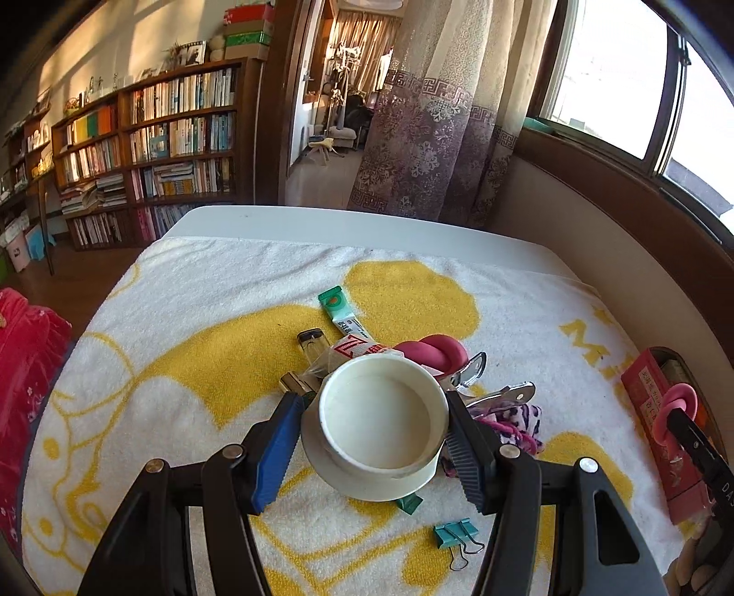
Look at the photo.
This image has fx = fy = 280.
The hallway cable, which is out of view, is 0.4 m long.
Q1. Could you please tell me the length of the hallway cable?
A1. The hallway cable is 0.4 m long.

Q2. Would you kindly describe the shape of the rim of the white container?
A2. The rim of the white container is round.

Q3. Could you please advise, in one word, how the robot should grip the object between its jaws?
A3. Gently

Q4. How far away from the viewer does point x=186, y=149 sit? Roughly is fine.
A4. 106 cm

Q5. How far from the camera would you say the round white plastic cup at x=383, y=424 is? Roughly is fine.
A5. 10 cm

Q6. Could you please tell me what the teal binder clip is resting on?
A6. On the patterned towel

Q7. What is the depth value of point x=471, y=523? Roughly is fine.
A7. 14 cm

